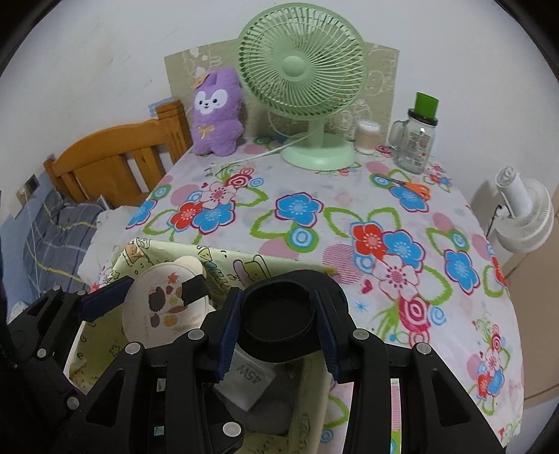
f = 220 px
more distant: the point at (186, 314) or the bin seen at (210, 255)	the bin seen at (210, 255)
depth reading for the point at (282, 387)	16.8 cm
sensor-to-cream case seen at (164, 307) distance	12.6 cm
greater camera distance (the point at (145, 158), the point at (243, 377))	the point at (145, 158)
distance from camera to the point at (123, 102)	44.5 cm
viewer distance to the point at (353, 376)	6.4 cm
